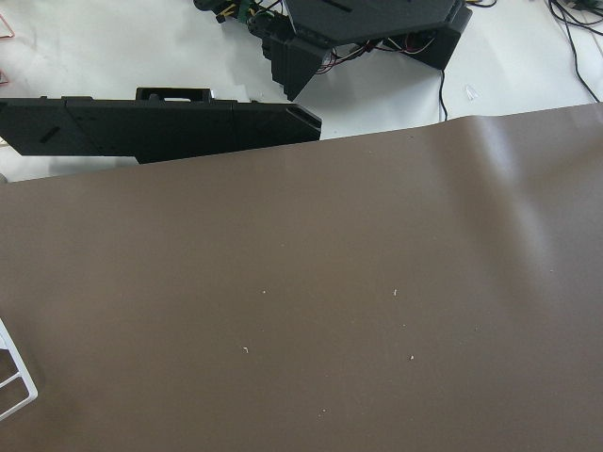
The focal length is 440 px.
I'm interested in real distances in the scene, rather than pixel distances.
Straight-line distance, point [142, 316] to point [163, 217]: 11.3 centimeters.
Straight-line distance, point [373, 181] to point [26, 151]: 45.8 centimeters.
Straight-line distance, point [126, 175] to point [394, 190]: 32.2 centimeters.
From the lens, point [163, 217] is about 50.6 centimeters away.
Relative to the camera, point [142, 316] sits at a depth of 46.8 centimeters.
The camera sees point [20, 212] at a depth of 49.6 centimeters.
